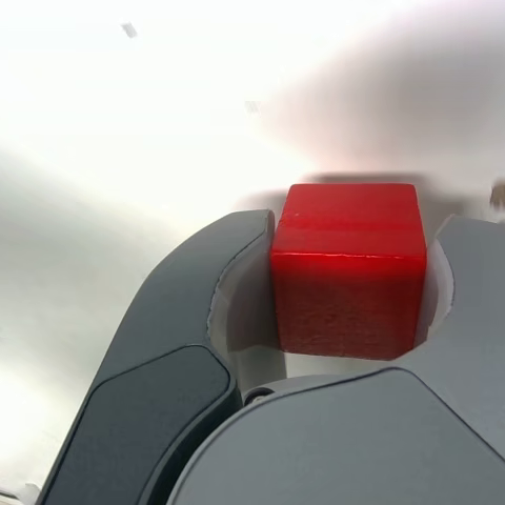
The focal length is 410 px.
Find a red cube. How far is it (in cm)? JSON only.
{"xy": [348, 242], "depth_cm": 10.8}
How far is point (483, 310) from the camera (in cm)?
7.1
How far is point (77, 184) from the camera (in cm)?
18.2
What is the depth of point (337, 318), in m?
0.12
